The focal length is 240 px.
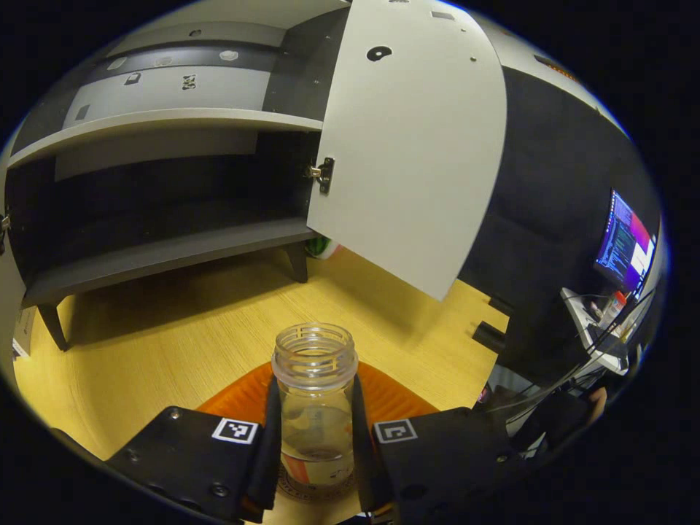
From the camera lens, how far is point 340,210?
0.29 m

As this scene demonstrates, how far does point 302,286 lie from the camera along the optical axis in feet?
1.32

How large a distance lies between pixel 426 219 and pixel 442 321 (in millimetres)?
267

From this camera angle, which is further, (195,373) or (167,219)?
(167,219)

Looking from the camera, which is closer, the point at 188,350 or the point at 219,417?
the point at 219,417

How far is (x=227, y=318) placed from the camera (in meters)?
0.30

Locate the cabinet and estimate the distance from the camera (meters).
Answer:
(157, 247), 0.210 meters

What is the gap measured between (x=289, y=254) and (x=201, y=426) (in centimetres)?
34.3

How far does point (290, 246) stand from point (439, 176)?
10.03 inches

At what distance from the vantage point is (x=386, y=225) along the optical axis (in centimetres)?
25.4

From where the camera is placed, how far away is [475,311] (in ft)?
1.49

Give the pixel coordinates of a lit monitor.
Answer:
[626, 240]

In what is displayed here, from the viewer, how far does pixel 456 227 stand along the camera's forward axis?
20.3 cm

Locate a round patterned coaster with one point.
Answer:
[293,491]

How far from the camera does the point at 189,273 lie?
35.8 centimetres

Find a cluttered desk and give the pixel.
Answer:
(590, 324)

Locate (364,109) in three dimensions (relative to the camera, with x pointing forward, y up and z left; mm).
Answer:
(227, 211, -27)

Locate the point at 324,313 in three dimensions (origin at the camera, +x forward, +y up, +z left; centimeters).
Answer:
(35.7, -9.2, 3.8)

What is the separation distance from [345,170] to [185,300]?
0.33 metres

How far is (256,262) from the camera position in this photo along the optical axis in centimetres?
44.0

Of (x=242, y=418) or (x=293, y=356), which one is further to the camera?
(x=293, y=356)
